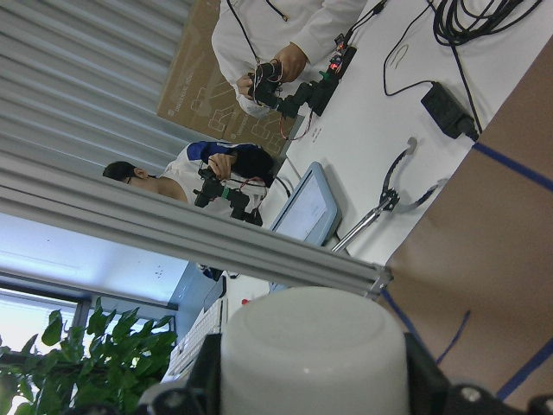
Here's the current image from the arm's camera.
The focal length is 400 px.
- the point at (256, 197) vs the point at (511, 66) nearer camera: point at (511, 66)
- the point at (71, 94) compared to the point at (115, 199), nearer: point at (115, 199)
- 3D dist the point at (125, 60) to the point at (511, 66) (cm): 294
- more distant of the point at (482, 271) / the point at (125, 60): point at (125, 60)
- depth to the point at (218, 88) (cm): 277
